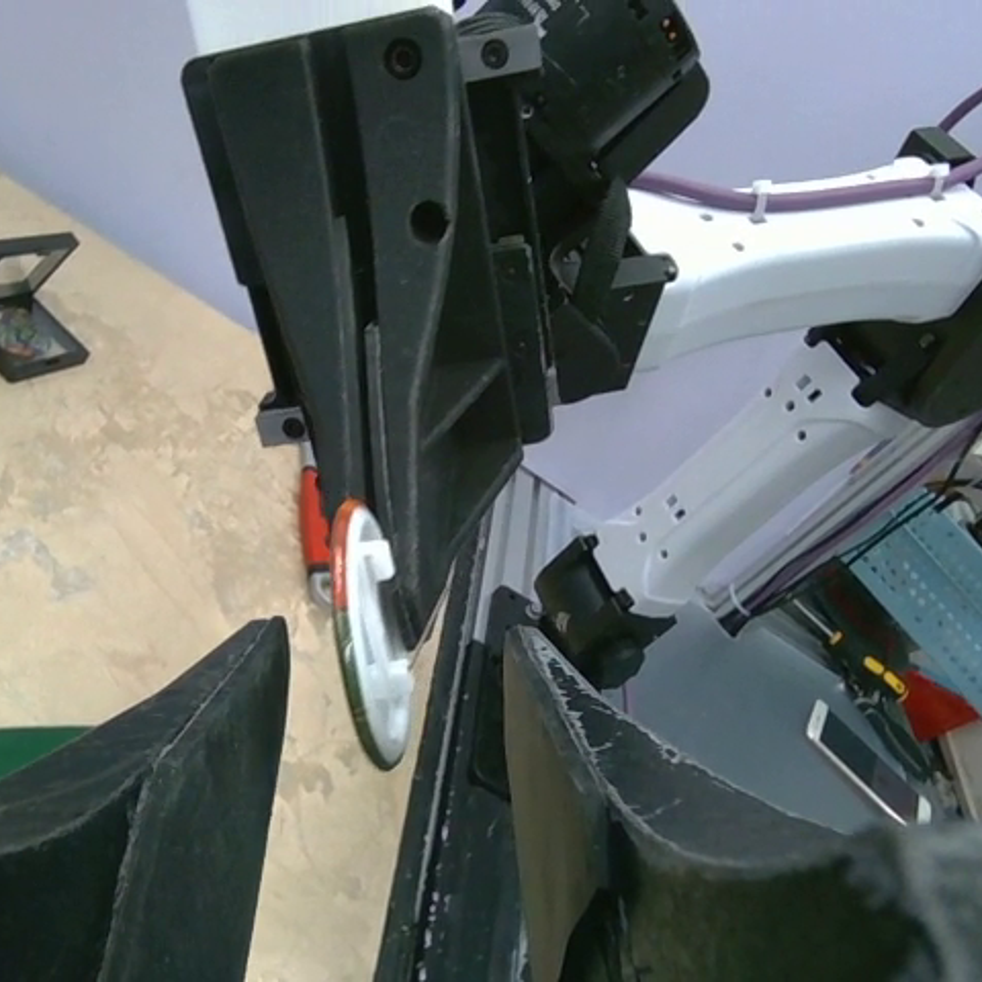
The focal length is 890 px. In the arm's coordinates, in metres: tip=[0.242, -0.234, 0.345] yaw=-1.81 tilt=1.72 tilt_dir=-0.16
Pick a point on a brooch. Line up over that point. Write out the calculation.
Brooch: at (373, 663)
Where the gripper would land: (395, 640)
Offset right in the image ~ -0.004 m
Offset up in the image ~ -0.008 m
Image right, in the arm's axes = (cos(yaw), sin(yaw)) = (cos(-1.81), sin(-1.81)) = (-0.237, -0.972)
Image up, in the arm's axes = (-sin(yaw), cos(yaw)) = (0.972, -0.237)
Move = offset right * image right + offset up * image up = -0.004 * (-0.237, -0.972) + (-0.008) * (0.972, -0.237) = (-0.007, 0.006) m
Target = tip + move = (0.242, -0.234) + (-0.007, 0.006) = (0.235, -0.228) m
Distance to move = sqrt((-0.007)**2 + 0.006**2) = 0.009 m
Lined up to begin with (within 0.02 m)? 0.009 < 0.02, so yes
